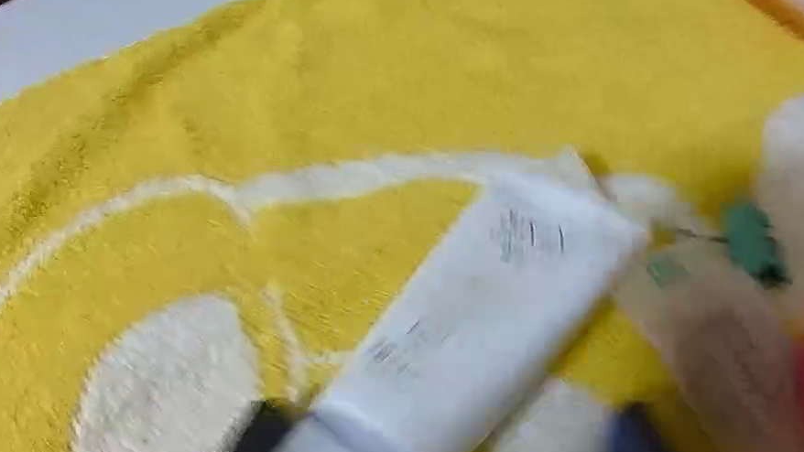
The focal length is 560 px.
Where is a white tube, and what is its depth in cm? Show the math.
Location: (488, 313)
Edges: (392, 301), (523, 401)
Span in the image = sqrt((523 - 392)^2 + (401 - 301)^2) = 165 px
Actual span: about 3.7 cm
Depth = focal length * actual span / span in the image = 560 * 3.7 / 165 = 12.6 cm
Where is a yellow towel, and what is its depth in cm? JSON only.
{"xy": [76, 185], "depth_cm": 16.0}
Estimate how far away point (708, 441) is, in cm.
11.1
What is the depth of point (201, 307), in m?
0.136
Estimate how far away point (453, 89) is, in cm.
18.5
